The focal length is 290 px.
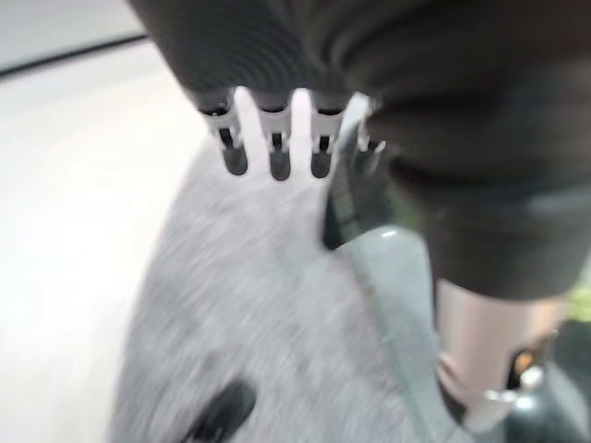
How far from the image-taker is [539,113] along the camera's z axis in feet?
0.137

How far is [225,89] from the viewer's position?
3.47 inches

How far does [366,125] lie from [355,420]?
63.6 centimetres

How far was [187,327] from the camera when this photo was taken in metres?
0.598

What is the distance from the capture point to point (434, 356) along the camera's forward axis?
0.863 feet

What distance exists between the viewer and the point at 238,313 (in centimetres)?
62.4

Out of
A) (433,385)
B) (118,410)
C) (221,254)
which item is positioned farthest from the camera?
(221,254)

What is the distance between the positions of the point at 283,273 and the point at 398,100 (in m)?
0.636

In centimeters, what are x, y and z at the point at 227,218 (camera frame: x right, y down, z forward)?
(-18.4, -5.0, 72.0)

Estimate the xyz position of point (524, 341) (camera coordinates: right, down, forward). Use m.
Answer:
(0.049, 0.023, 0.064)

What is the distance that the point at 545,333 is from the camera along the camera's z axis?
0.065 meters

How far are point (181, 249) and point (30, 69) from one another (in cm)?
75.5

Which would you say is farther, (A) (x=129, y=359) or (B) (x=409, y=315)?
(A) (x=129, y=359)

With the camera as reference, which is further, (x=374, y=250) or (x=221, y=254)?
(x=221, y=254)

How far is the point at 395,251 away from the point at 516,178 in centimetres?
26.8

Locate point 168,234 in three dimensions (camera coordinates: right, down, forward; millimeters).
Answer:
(-312, -8, 679)

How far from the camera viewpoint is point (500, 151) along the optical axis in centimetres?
4.6

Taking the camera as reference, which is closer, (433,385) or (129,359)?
(433,385)

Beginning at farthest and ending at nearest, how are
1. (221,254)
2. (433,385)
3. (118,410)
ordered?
(221,254)
(118,410)
(433,385)

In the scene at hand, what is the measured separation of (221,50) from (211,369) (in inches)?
23.91

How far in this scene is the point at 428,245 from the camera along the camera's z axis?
71 millimetres

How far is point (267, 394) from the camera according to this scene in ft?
1.848

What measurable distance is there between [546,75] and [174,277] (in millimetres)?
686
